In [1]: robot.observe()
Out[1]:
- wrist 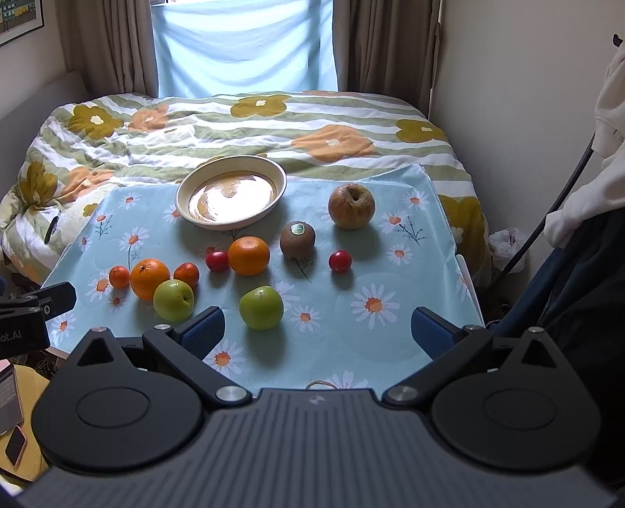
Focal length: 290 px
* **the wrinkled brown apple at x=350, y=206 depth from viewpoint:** 0.418 meters
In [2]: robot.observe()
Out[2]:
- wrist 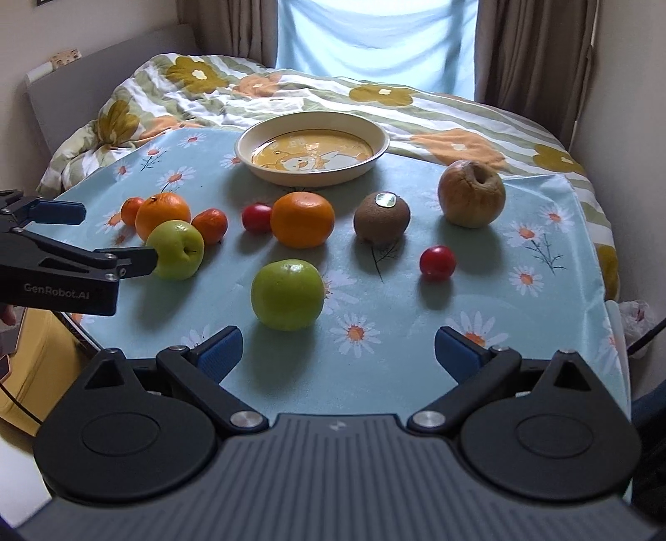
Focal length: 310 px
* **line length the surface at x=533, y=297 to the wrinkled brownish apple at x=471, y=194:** 0.113 meters
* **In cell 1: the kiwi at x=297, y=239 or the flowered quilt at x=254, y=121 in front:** the kiwi
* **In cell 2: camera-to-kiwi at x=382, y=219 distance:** 0.270 meters
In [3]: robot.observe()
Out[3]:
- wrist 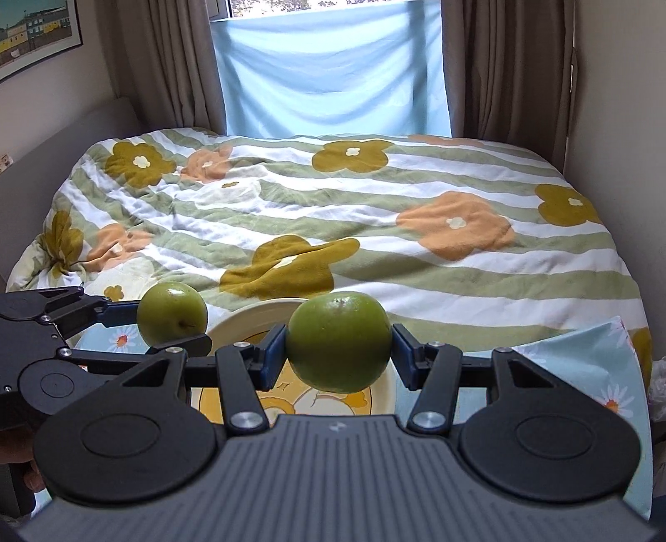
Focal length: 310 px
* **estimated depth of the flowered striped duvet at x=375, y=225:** 0.737 meters
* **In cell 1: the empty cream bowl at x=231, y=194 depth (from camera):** 0.509 meters
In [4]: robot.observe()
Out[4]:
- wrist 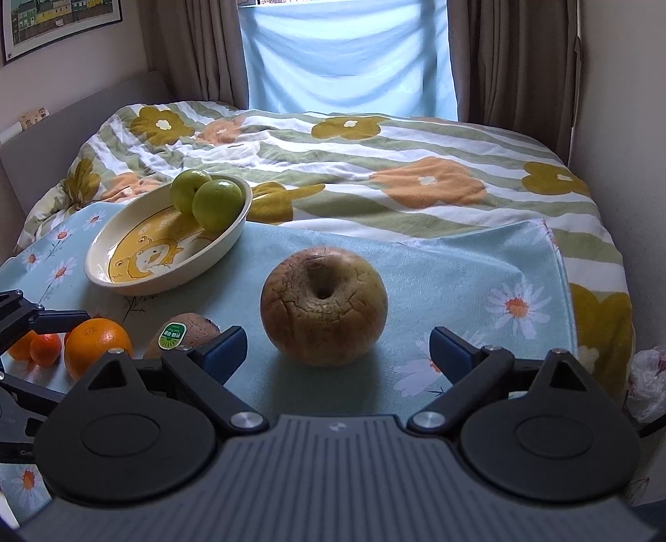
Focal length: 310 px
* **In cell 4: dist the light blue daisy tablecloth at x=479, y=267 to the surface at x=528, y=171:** 0.701 meters
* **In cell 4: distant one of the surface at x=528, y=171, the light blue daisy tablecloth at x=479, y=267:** the surface at x=528, y=171
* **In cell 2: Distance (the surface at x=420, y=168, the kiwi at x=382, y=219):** 0.164 meters
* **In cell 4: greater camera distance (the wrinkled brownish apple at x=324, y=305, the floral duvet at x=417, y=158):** the floral duvet
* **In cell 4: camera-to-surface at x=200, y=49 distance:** 1.265 meters
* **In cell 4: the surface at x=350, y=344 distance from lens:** 0.156 meters
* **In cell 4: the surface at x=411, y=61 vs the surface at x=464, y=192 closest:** the surface at x=464, y=192
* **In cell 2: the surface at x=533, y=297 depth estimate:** 0.242 meters
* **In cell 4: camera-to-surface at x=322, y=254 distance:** 0.174 meters
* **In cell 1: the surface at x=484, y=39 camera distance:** 0.784 meters
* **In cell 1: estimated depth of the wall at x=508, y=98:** 0.754 meters
